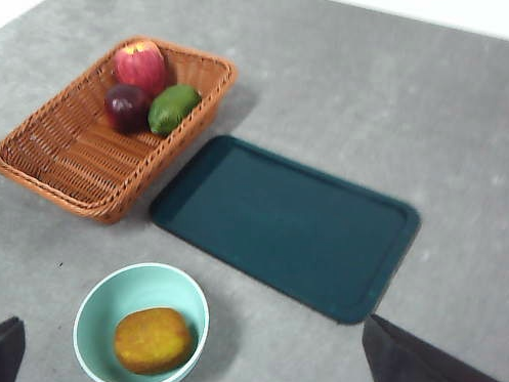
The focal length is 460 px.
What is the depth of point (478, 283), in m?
0.443
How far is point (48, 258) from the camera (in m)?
0.529
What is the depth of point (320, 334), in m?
0.434
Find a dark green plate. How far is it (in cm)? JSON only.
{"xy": [315, 236], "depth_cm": 49.5}
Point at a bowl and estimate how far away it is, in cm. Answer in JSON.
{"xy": [140, 287], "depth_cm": 45.7}
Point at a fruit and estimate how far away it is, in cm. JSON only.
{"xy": [138, 61], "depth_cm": 61.0}
